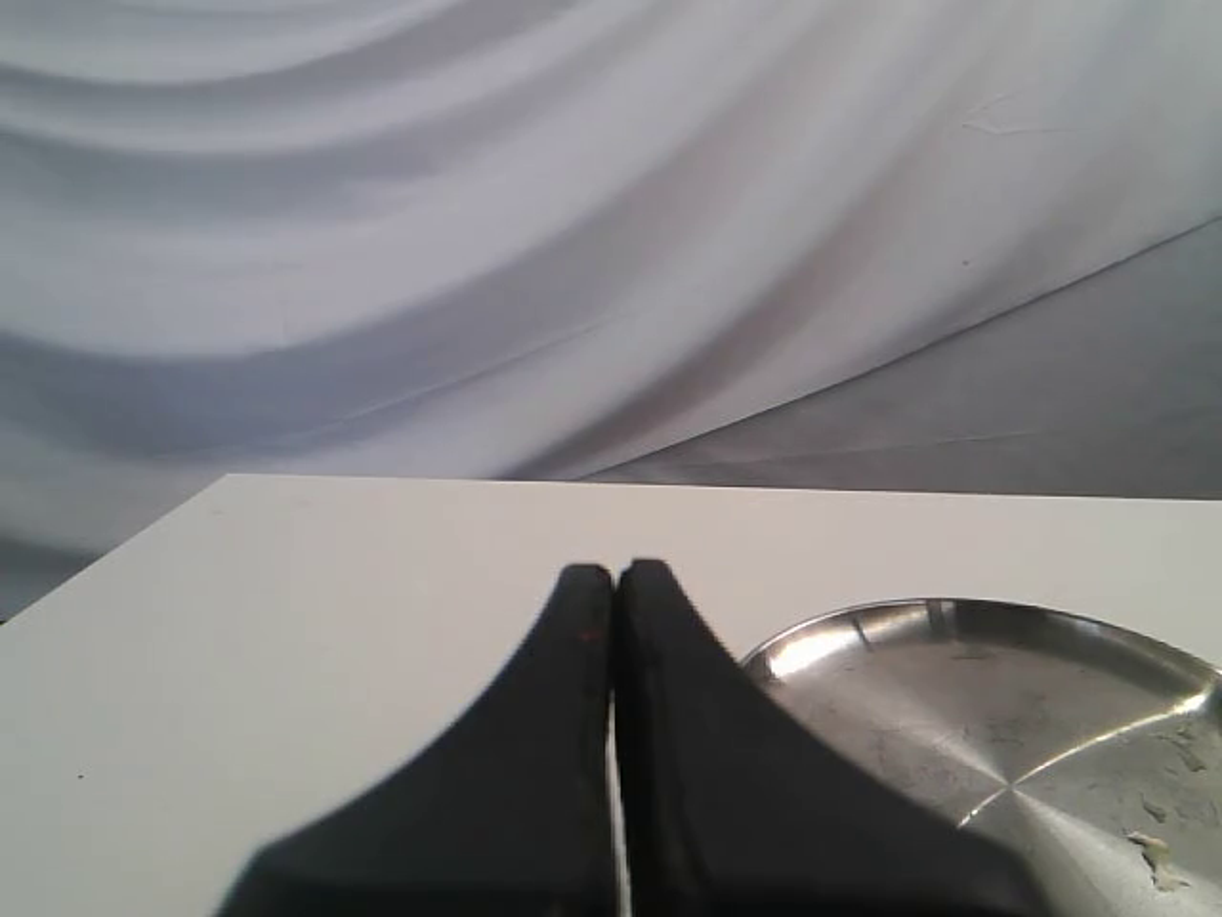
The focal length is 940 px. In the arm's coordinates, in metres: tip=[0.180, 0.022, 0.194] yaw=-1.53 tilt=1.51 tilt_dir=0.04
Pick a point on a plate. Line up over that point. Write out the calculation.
Plate: pixel (993, 734)
Where the gripper would land: below the image
Offset right in the image ≈ 0.164 m
Offset up in the image ≈ 0.241 m
Image right, in the arm's axes = (cos(yaw), sin(yaw)) = (cos(-1.53), sin(-1.53)) = (0.041, -0.999)
Image up, in the arm's axes = (-sin(yaw), cos(yaw)) = (0.999, 0.041)
Move = offset right × image right + offset up × image up = 0.164 × (0.041, -0.999) + 0.241 × (0.999, 0.041) = (0.247, -0.154) m
Target = tip + move = (0.180, 0.022) + (0.247, -0.154) = (0.427, -0.132) m
Distance to move = √(0.247² + (-0.154)²) = 0.291 m
Lined up before moving (within 0.02 m)? 0.291 ≥ 0.02, so no
